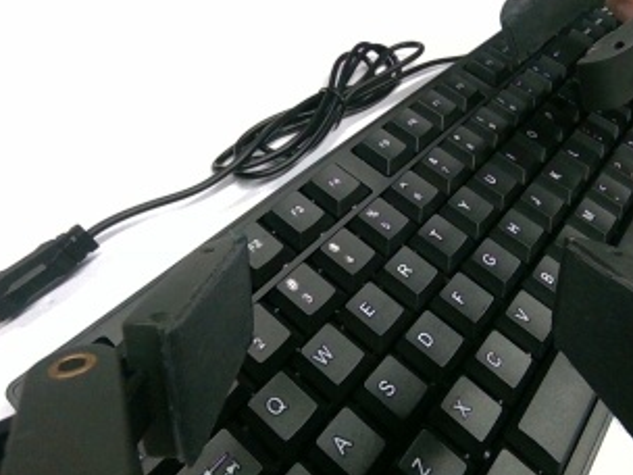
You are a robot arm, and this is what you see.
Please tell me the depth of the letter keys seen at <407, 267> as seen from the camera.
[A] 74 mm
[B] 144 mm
[B] 144 mm
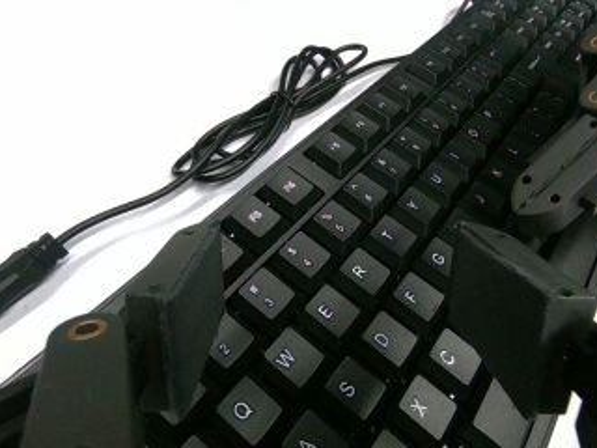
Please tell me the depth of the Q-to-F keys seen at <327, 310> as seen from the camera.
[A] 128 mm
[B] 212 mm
[A] 128 mm
